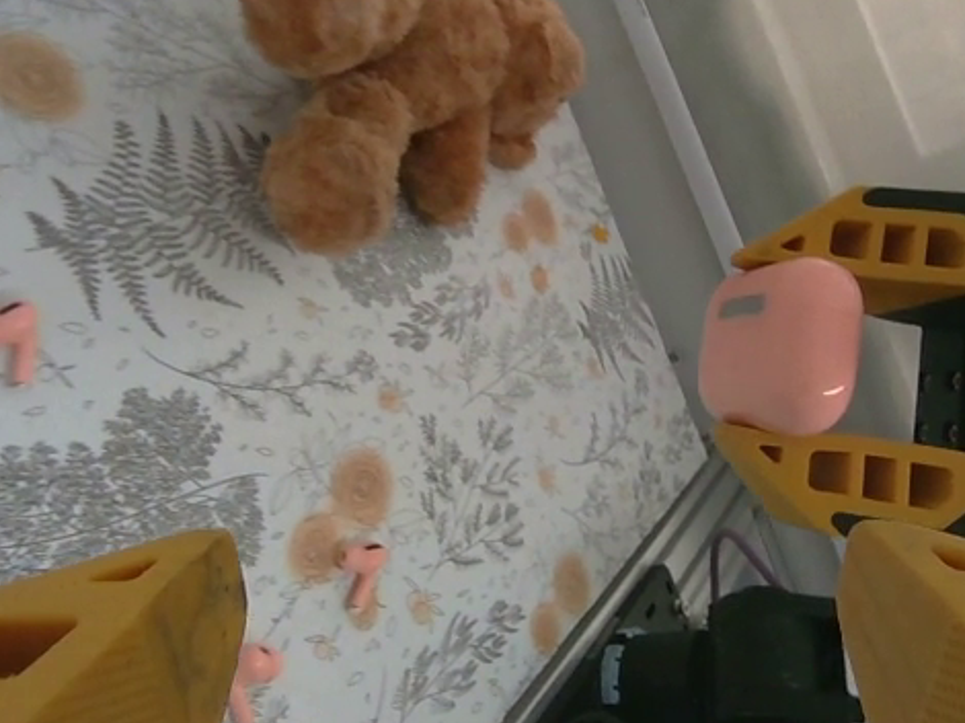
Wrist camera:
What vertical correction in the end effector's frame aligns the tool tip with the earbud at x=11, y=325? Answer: For the arm to point straight at the earbud at x=11, y=325, its up/down shift in the gripper frame is 71 mm down.
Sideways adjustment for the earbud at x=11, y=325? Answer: About 188 mm to the left.
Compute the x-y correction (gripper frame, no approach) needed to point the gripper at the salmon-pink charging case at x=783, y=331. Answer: Go 59 mm to the right and 25 mm down.
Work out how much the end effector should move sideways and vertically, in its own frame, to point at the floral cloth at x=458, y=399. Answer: To line the gripper up with the floral cloth at x=458, y=399 in its own frame, it should move 45 mm to the left and 208 mm down.
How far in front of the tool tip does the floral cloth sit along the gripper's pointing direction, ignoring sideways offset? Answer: That'd be 334 mm.
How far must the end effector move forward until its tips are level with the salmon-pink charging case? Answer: About 99 mm along the axis.
